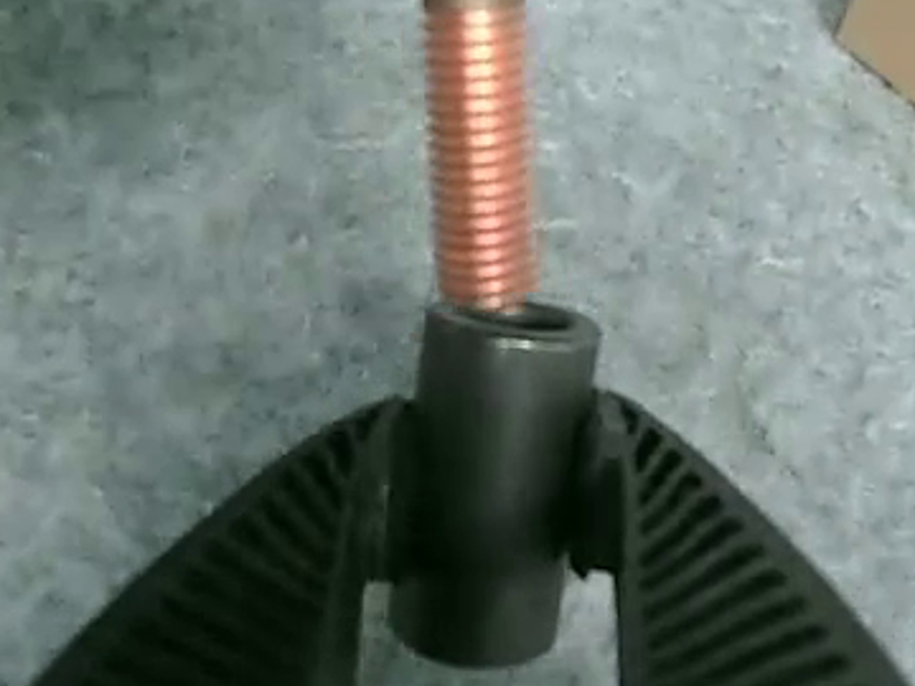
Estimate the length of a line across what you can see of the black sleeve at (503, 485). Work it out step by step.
Real size: about 1.9 cm
Edges: (392, 466), (572, 497)
Apparent size = sqrt((572 - 392)^2 + (497 - 466)^2) = 183 px
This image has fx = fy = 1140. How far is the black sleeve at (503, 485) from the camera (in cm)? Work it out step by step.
Distance = focal length * real size / apparent size = 1140 * 1.9 / 183 = 11.8 cm
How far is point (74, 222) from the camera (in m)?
0.22
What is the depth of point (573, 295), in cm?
22.6
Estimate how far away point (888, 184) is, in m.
0.26
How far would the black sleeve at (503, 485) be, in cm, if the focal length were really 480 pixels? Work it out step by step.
Distance = focal length * real size / apparent size = 480 * 1.9 / 183 = 5.0 cm
